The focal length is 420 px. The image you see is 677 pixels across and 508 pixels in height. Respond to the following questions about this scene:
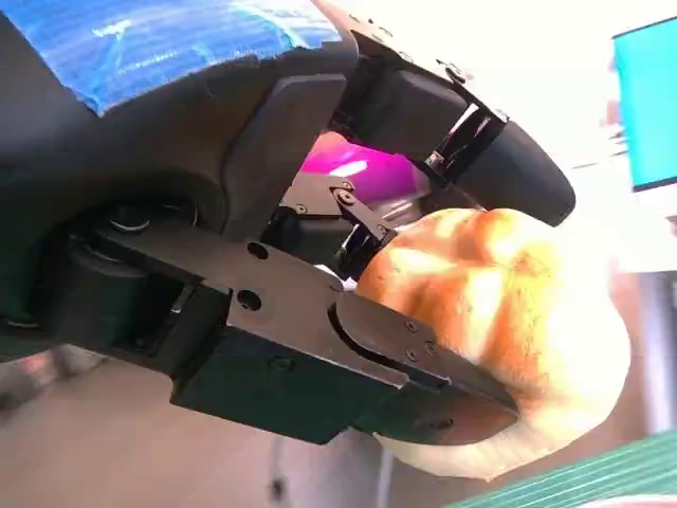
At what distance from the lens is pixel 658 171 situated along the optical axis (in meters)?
0.893

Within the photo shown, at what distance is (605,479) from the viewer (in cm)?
39.2

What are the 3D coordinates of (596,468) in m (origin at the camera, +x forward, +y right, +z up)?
(0.408, 0.258, -0.210)

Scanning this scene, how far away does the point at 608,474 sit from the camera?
0.398 meters

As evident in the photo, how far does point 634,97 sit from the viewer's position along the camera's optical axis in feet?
2.908

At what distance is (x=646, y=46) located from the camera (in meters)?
0.858

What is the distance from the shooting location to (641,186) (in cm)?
91.5

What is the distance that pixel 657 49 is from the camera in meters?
0.852

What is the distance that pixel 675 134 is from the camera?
0.870 m

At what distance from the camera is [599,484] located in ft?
1.278
